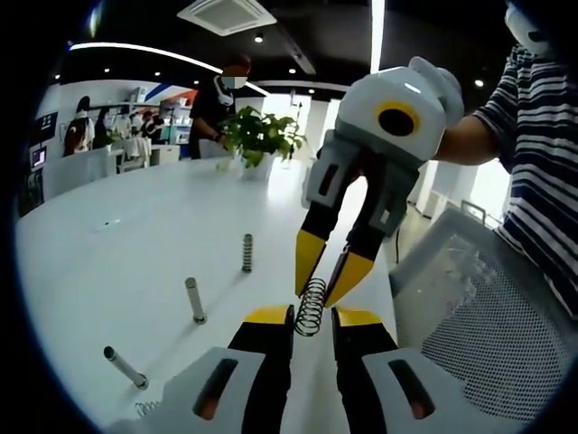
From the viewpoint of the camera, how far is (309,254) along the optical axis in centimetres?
12.8

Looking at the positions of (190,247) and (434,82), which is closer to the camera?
(434,82)

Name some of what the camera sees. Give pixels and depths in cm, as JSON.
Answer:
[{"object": "plant", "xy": [261, 136], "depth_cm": 72.9}, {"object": "person", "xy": [221, 99], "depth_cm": 109.6}]

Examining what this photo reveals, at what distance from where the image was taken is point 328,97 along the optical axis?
3.82 meters

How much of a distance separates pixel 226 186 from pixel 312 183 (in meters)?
0.60

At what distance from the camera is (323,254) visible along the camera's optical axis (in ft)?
1.17

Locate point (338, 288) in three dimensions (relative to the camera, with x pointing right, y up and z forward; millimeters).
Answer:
(24, -47, 127)

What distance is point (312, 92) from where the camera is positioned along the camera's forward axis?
3871mm

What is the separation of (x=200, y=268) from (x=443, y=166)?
15.420 ft

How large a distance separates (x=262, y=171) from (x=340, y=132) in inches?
27.49

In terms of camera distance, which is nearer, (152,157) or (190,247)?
(190,247)

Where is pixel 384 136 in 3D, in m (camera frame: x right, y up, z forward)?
(0.053, 0.057, 0.110)

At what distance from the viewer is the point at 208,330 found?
161 millimetres

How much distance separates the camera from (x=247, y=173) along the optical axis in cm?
77.1

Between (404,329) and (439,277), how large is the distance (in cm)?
9.7

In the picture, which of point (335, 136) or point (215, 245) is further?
point (215, 245)

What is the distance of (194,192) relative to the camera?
54.2cm

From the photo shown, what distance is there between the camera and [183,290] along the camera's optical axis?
19.9 cm
